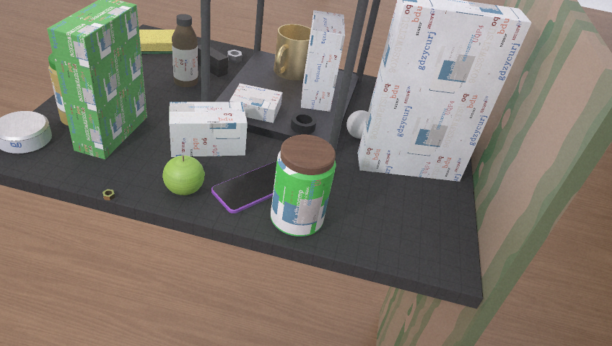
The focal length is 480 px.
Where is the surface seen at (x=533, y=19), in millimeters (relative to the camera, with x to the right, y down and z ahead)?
(378, -255, 802)

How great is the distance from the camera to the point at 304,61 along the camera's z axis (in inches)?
41.75

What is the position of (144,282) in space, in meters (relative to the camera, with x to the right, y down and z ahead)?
(-0.576, 0.391, 1.724)

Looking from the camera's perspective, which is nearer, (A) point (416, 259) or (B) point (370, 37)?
(A) point (416, 259)

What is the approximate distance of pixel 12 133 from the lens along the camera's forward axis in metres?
0.791

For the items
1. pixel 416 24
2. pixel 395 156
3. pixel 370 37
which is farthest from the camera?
pixel 370 37

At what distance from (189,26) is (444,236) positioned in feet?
2.077

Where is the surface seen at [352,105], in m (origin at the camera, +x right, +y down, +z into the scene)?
(0.103, -0.149, 1.068)

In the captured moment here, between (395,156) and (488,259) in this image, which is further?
(395,156)

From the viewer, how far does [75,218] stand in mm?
1905

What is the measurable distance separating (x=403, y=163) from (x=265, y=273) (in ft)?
3.520

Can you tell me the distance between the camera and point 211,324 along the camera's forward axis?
1.633 metres

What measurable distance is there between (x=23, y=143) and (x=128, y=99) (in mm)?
180

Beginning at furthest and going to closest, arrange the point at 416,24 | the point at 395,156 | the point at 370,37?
the point at 370,37
the point at 395,156
the point at 416,24

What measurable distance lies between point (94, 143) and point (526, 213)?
2.206ft

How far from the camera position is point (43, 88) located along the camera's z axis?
2547mm

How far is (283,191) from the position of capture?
697 mm

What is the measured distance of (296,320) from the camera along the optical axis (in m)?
1.688

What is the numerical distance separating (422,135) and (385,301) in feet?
3.285

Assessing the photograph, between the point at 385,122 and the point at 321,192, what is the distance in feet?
0.685

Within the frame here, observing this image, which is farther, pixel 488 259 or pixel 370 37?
pixel 370 37

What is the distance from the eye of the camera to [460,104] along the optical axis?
0.800 meters

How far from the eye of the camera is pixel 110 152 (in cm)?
83.3
